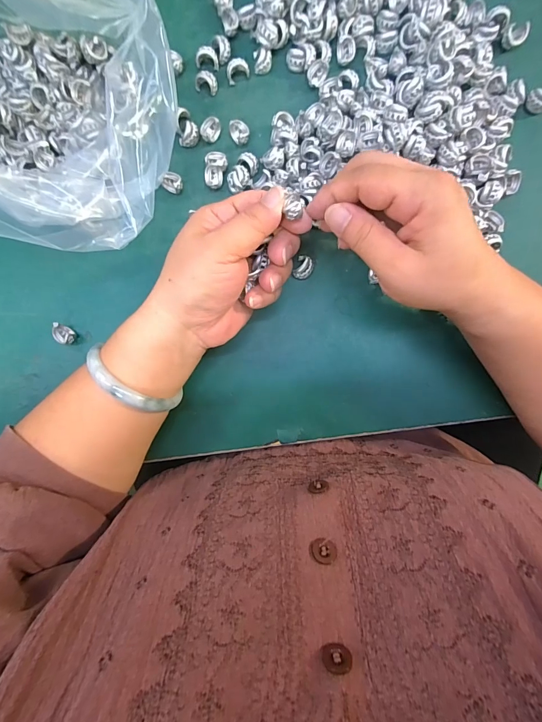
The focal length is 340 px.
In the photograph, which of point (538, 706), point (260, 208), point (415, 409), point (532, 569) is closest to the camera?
point (538, 706)

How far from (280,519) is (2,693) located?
0.427ft

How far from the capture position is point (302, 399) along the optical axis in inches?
10.91

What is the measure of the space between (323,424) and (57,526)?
19.0cm

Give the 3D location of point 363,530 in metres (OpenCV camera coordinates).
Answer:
(0.051, 0.093, 0.189)

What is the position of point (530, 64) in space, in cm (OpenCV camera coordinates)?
(19.9, -22.9, 26.4)

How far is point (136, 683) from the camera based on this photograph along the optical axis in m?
0.137

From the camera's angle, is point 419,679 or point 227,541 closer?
point 419,679

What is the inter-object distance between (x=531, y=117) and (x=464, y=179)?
0.243 feet

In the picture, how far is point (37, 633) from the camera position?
0.154 m

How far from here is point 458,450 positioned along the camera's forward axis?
0.347 meters

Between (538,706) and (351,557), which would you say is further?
(351,557)

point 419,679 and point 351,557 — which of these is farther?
point 351,557

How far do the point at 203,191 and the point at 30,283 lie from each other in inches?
6.42

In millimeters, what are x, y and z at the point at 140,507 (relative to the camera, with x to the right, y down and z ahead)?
(-92, 103, 242)

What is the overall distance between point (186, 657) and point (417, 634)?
10.1 centimetres

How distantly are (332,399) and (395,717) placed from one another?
17.9cm

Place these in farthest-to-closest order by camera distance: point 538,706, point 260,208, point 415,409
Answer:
point 415,409 → point 260,208 → point 538,706

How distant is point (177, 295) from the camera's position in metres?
0.201

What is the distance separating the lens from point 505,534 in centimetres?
17.1

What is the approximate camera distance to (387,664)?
148mm

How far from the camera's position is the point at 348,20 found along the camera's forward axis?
26.4cm

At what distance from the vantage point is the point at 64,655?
15.1cm
